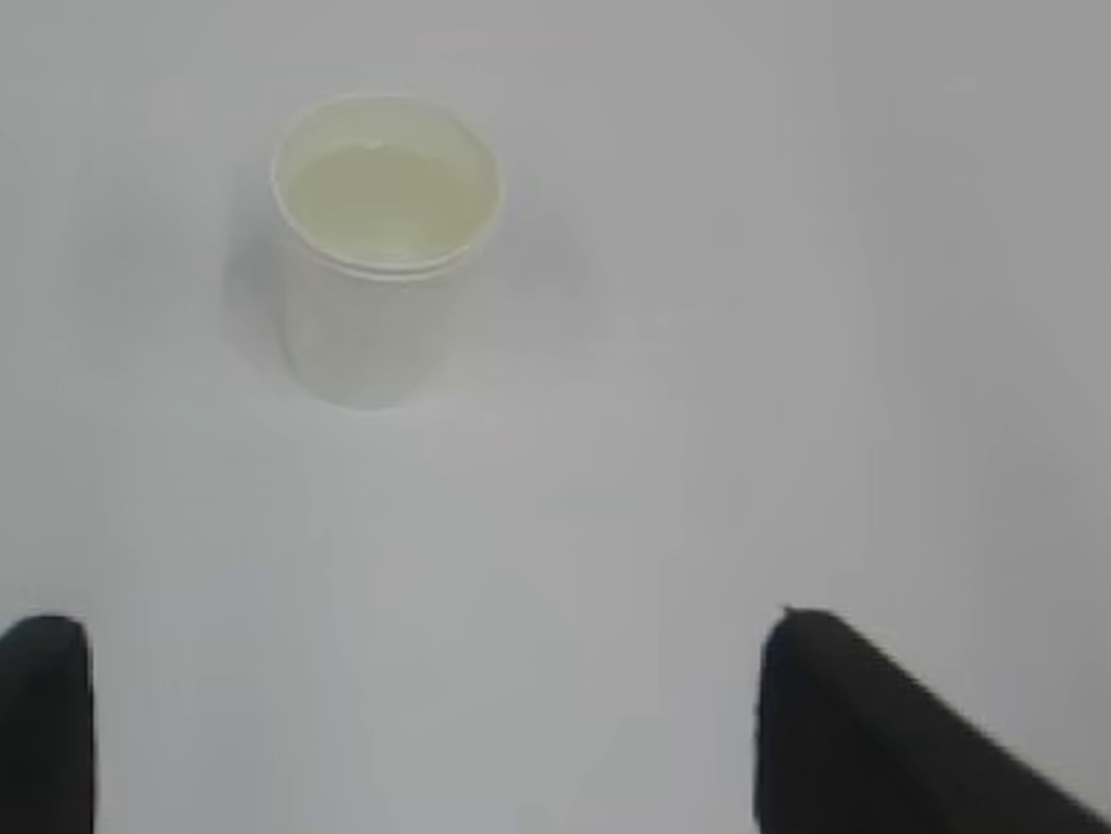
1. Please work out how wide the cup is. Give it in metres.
0.056 m
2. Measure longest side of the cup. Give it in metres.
0.100 m
